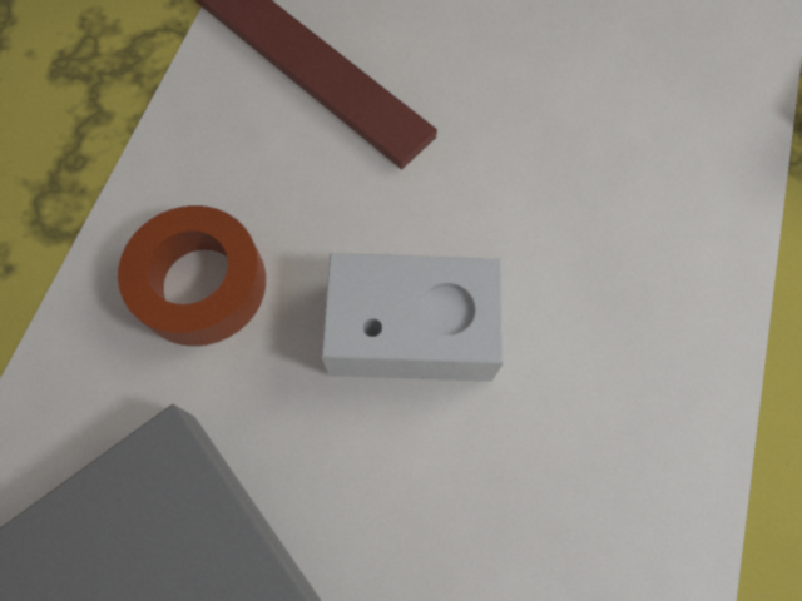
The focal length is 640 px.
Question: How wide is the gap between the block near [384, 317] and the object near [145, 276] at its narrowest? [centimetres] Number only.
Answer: 3.0

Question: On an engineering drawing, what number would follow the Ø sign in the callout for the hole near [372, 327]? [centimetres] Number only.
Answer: 0.7

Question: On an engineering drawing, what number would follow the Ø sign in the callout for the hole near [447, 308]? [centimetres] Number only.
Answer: 2.1

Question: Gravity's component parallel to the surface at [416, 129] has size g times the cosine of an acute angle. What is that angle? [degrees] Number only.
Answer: 90

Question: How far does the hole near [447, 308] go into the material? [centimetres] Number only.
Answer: 0.4

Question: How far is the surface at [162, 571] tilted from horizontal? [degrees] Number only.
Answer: 0

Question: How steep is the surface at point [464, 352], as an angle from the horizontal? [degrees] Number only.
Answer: 0

